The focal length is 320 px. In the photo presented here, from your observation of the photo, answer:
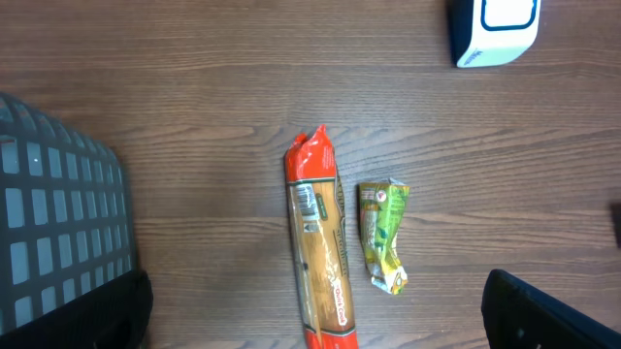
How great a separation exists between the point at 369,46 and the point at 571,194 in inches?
14.47

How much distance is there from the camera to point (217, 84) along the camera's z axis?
1.418ft

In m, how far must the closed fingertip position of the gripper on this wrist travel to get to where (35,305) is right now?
0.221

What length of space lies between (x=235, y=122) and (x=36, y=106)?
0.262m

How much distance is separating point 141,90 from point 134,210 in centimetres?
16.2

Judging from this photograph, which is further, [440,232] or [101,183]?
[440,232]

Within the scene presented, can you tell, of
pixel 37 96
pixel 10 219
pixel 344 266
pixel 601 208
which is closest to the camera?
pixel 10 219

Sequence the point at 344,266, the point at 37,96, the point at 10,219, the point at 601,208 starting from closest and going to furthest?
1. the point at 10,219
2. the point at 344,266
3. the point at 37,96
4. the point at 601,208

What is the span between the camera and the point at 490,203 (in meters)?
0.447

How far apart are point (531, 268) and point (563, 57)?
12.55 inches

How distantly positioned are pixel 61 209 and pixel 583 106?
0.658 metres

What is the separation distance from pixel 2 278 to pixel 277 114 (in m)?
0.319

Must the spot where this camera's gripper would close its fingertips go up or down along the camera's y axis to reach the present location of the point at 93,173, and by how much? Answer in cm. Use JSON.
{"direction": "up", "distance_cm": 3.6}

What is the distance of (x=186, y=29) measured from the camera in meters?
0.434

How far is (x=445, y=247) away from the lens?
438 millimetres

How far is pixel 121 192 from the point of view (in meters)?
0.368

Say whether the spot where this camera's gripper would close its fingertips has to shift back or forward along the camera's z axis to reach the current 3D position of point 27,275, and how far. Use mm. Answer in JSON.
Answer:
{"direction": "forward", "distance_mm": 108}

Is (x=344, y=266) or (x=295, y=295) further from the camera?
(x=295, y=295)

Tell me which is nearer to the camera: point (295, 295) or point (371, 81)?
point (295, 295)

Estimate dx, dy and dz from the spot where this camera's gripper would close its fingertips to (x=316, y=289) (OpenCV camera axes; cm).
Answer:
(0.5, 10.4, 28.5)

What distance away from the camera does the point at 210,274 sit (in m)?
0.413

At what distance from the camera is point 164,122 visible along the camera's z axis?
0.423m

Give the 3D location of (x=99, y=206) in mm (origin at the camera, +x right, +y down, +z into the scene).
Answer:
(-212, 31, 309)

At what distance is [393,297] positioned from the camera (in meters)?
0.428

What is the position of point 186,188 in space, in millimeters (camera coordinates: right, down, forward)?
(-169, 17, 419)

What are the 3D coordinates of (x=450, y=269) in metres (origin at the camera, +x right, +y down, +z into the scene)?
(0.191, 0.130, 0.437)

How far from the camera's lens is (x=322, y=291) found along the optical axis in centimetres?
37.8
